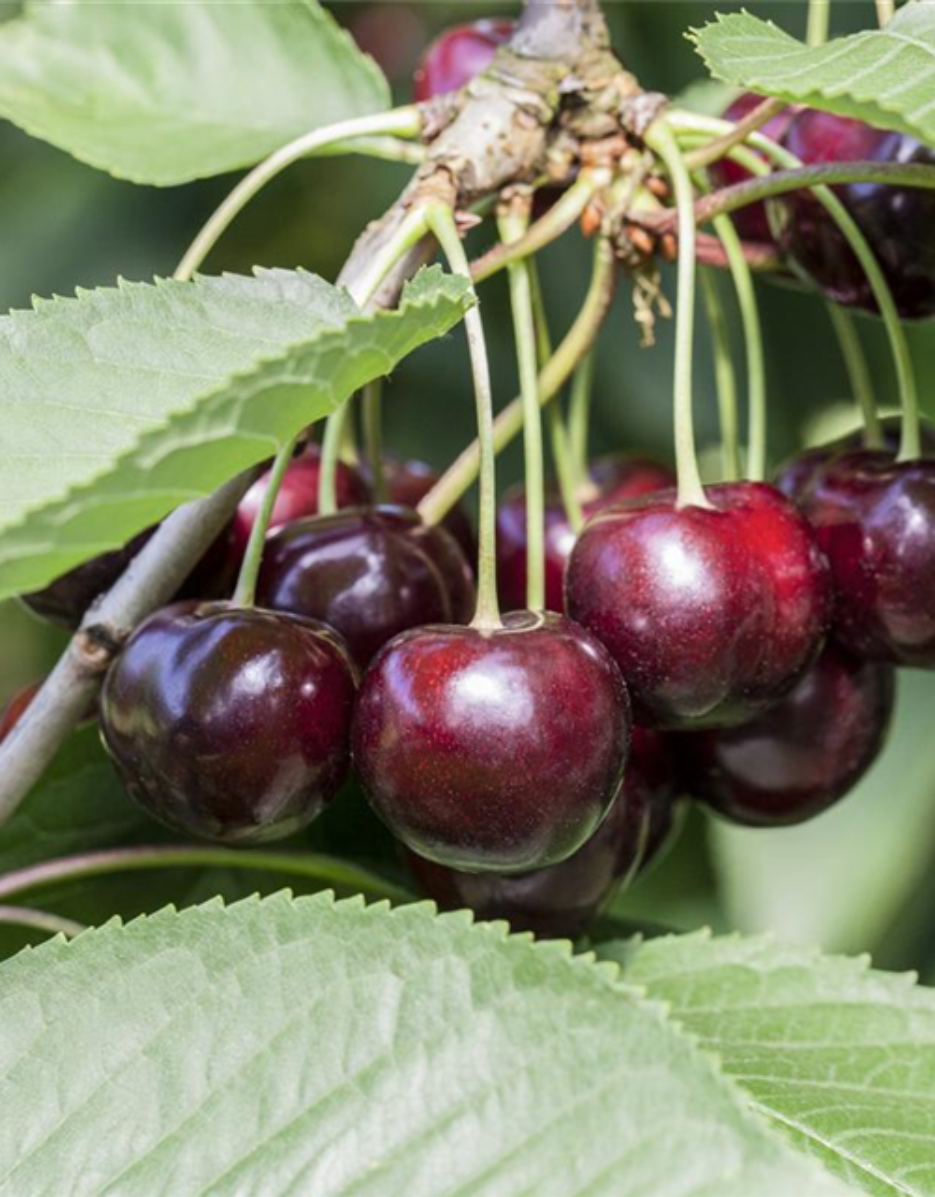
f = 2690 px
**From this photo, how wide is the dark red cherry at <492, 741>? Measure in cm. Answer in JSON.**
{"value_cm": 2.4}

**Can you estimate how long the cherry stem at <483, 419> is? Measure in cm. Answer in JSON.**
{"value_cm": 4.0}

